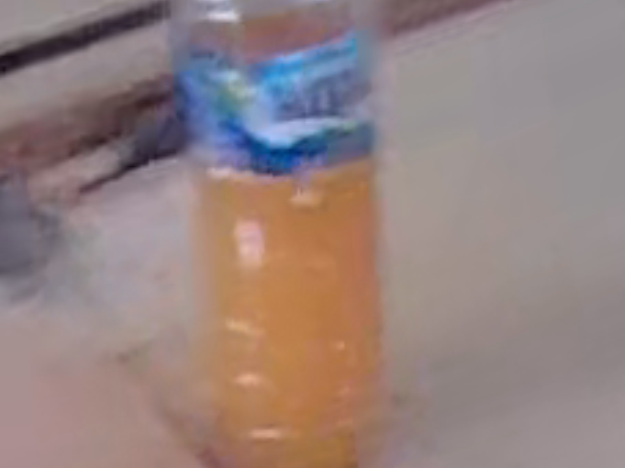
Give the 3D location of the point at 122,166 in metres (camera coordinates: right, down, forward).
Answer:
(-0.125, -0.044, 1.133)

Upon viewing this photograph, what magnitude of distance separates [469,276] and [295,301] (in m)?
0.157

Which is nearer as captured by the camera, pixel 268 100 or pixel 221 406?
pixel 268 100

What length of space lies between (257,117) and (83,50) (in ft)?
1.669

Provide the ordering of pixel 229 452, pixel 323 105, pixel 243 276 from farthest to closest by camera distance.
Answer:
pixel 229 452 > pixel 243 276 > pixel 323 105

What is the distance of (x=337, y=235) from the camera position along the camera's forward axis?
0.778m

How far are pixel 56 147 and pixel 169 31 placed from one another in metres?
0.134

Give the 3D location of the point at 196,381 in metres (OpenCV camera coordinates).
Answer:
(-0.057, 0.072, 0.851)

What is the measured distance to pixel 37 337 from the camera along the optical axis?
939mm

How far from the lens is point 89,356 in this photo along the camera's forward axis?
0.911m

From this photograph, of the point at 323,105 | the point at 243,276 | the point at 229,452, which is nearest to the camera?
the point at 323,105

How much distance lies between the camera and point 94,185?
1140mm

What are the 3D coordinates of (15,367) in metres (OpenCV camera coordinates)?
(-0.159, 0.071, 0.924)

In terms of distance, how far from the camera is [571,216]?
954 millimetres

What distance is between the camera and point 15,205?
105.1cm

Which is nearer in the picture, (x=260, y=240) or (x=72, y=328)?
(x=260, y=240)

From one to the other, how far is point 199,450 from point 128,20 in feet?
1.391

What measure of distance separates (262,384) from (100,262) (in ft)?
0.536

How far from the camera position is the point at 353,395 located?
864 millimetres

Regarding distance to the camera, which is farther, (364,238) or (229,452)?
(229,452)

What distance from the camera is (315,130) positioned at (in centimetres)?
73.8

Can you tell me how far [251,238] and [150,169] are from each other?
1.212ft

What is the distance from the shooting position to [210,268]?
2.597 ft
